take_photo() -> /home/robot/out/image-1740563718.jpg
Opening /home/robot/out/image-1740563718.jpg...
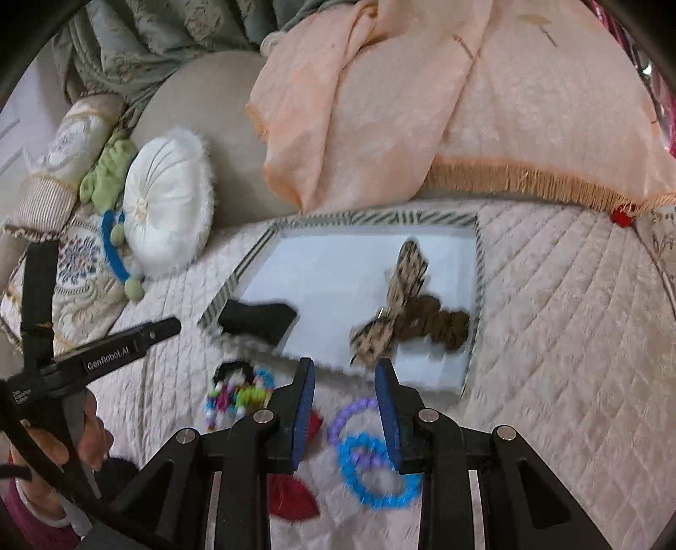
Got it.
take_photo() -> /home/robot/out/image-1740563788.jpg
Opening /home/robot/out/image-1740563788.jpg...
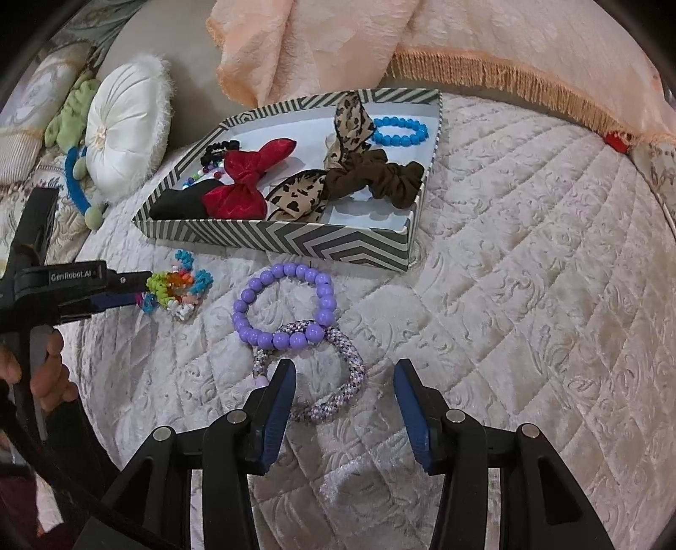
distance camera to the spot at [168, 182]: 10.8in
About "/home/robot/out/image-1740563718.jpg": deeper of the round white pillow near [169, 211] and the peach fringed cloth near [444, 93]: the round white pillow
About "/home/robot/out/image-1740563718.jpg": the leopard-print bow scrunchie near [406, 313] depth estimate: 9.7in
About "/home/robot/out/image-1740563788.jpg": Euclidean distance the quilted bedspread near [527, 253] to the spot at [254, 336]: 7.0in
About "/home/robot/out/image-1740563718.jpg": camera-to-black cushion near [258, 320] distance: 11.6in
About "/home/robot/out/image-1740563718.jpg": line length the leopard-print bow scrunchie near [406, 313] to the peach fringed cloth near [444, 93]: 12.1in
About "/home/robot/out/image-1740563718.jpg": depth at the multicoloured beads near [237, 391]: 9.8in
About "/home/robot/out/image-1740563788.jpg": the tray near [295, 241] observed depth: 6.2in
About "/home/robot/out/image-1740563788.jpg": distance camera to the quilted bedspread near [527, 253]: 5.3in
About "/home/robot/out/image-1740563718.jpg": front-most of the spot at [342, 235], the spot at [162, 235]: the spot at [342, 235]
